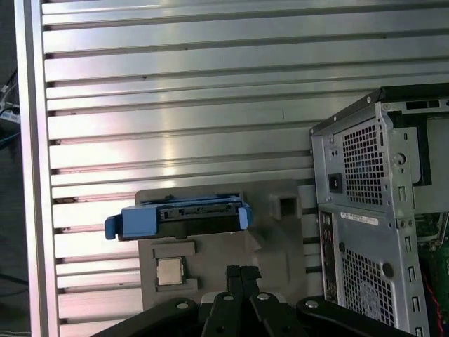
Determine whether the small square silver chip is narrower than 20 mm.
nope

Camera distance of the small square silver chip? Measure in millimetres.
About 355 mm.

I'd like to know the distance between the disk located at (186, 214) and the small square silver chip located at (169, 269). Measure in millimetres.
Around 166 mm.

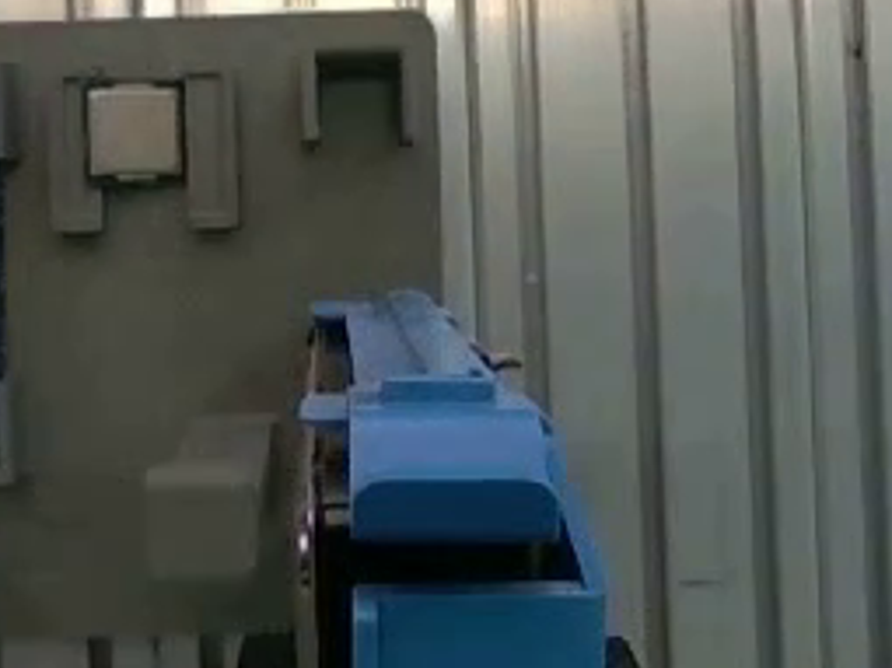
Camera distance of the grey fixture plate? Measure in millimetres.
About 491 mm.

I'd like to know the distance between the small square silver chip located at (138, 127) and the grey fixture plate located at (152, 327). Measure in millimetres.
Around 71 mm.

